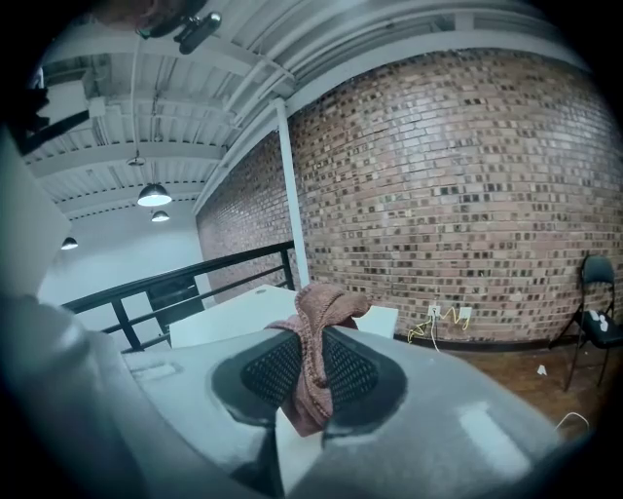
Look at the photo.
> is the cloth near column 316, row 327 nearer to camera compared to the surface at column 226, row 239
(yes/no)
yes
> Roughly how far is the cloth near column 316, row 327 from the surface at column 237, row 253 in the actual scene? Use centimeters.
Looks like 117.6 cm.
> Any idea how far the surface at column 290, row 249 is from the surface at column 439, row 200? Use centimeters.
The distance is about 145.4 cm.
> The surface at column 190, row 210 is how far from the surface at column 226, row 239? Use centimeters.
approx 290.2 cm
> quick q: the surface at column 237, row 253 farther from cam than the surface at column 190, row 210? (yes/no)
no
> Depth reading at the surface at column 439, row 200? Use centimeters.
The camera is 74.7 cm from the surface at column 439, row 200.
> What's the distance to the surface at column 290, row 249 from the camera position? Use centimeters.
Close to 167.7 cm.
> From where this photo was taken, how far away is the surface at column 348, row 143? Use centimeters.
It's roughly 101.7 cm from the lens.
